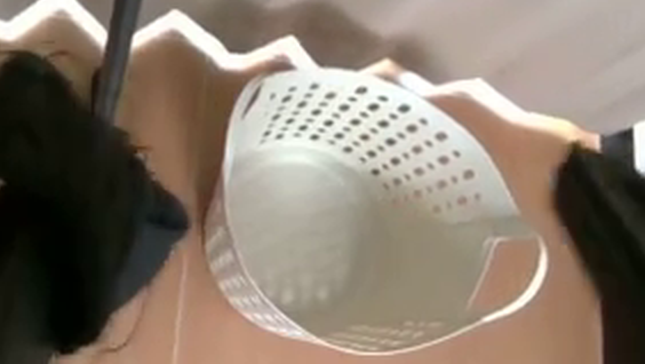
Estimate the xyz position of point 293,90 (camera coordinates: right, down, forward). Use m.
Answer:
(-0.042, -0.130, 1.088)

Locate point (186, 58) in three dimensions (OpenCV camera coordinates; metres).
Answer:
(-0.247, -0.222, 1.358)

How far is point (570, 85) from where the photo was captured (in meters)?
1.408

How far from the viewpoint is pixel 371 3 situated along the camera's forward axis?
115.8cm

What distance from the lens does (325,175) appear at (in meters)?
1.371

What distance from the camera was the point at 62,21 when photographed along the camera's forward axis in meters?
1.280

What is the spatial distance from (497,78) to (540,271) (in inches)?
18.93

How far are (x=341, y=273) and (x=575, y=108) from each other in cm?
57.7

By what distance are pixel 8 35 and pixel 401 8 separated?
65.6 cm

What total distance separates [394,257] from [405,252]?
25 mm

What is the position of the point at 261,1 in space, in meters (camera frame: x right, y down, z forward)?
(-0.093, -0.272, 1.147)

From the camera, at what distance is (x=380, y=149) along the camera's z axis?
4.186 feet

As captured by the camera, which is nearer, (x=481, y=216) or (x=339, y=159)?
(x=481, y=216)

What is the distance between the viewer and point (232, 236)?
0.955 m

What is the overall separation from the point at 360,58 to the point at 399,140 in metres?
0.210

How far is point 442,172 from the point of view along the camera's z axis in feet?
3.938

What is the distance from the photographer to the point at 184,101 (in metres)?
1.332

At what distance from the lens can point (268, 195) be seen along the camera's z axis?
1.318 metres

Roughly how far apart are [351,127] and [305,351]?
0.390m
